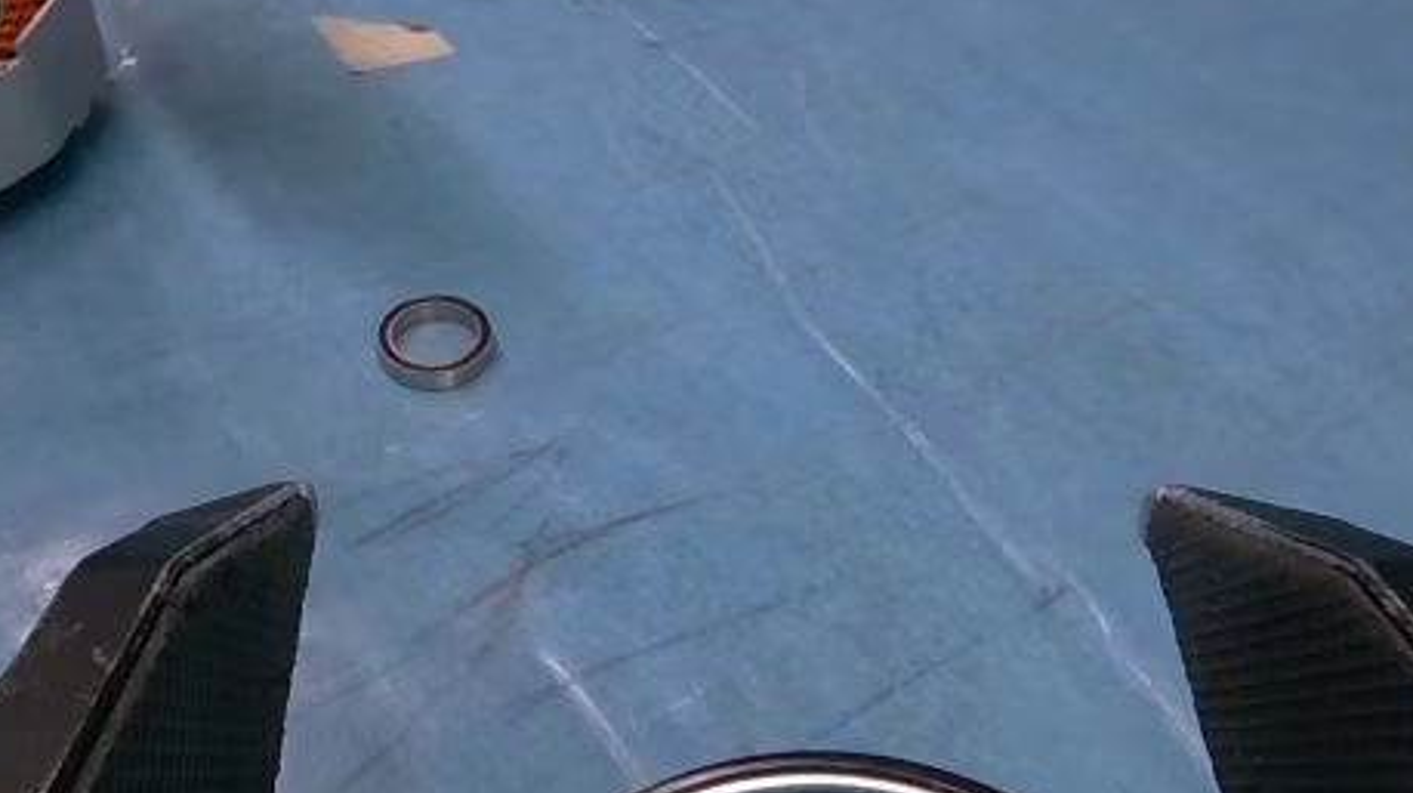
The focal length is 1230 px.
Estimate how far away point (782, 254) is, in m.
0.234
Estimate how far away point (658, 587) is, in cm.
18.3
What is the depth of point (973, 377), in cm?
21.6
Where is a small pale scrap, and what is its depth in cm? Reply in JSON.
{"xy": [365, 41], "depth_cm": 27.9}
